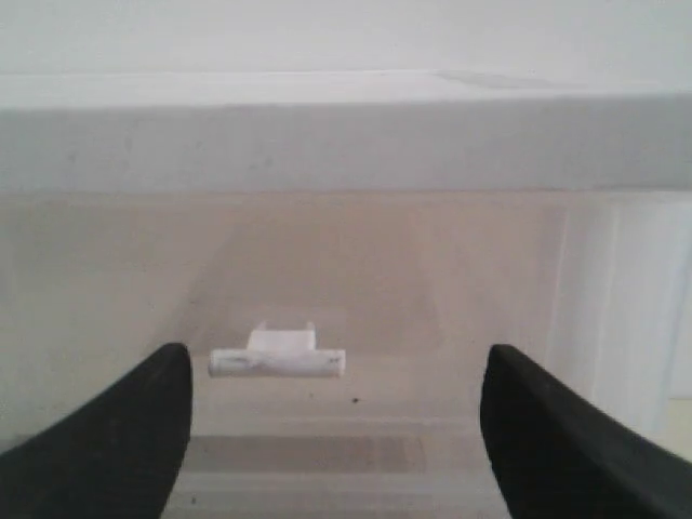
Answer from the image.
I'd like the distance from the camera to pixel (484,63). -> around 334 mm
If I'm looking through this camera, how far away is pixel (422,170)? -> around 103 mm
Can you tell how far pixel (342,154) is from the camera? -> around 103 mm
